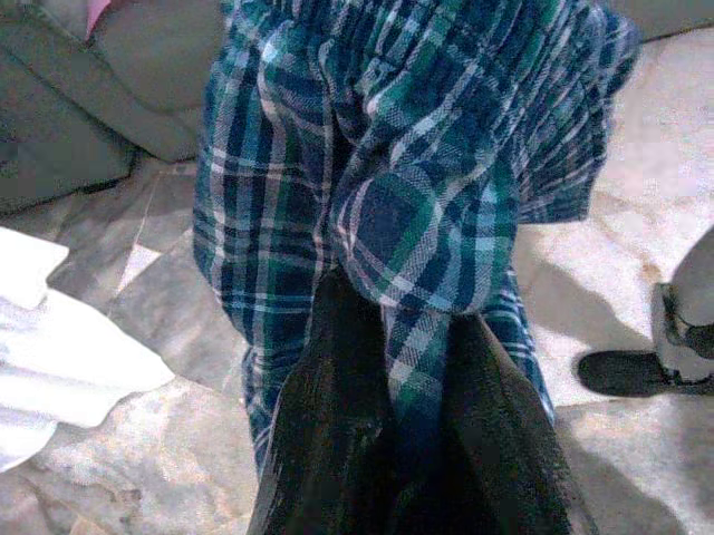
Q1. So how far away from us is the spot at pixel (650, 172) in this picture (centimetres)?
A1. 79.3 centimetres

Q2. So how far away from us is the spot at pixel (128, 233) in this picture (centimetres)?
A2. 110.1 centimetres

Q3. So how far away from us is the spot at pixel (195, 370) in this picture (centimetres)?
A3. 88.5 centimetres

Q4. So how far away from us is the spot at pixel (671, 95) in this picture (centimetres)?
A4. 84.8 centimetres

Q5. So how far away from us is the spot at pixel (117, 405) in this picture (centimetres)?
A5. 90.2 centimetres

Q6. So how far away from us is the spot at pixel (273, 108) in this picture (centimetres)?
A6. 8.9 centimetres

